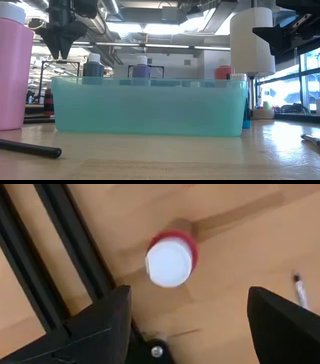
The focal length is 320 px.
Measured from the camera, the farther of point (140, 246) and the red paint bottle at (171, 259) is point (140, 246).
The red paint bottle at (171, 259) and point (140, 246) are 106 millimeters apart.
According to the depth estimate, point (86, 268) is 279 millimeters from the camera.
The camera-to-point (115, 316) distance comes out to 83 millimeters.
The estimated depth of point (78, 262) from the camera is 275 millimeters.
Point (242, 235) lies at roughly 270 millimeters from the camera.
